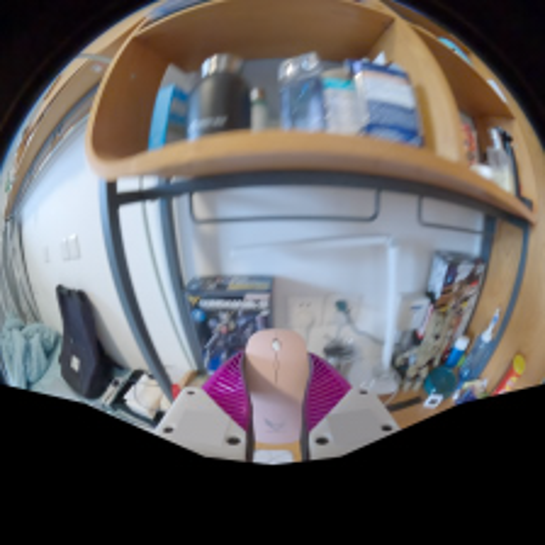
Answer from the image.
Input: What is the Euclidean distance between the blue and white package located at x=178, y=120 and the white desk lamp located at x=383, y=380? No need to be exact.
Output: About 72 centimetres.
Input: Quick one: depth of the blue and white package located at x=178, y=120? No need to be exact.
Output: About 20 centimetres.
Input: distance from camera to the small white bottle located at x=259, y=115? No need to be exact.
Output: About 32 centimetres.
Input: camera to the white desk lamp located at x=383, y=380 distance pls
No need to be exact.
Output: About 49 centimetres.
